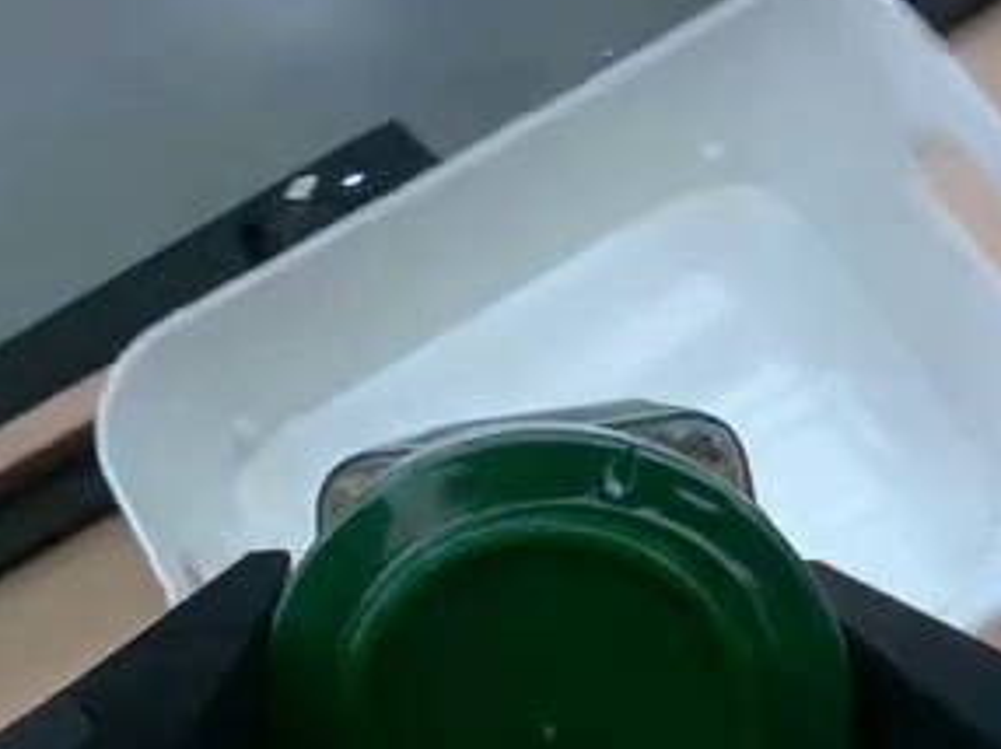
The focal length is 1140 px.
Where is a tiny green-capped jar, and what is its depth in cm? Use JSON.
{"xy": [558, 719], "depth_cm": 8.3}
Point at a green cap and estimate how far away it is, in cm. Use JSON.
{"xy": [320, 722], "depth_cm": 8.6}
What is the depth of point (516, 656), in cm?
8.3
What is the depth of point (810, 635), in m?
0.082
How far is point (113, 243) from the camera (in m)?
1.255
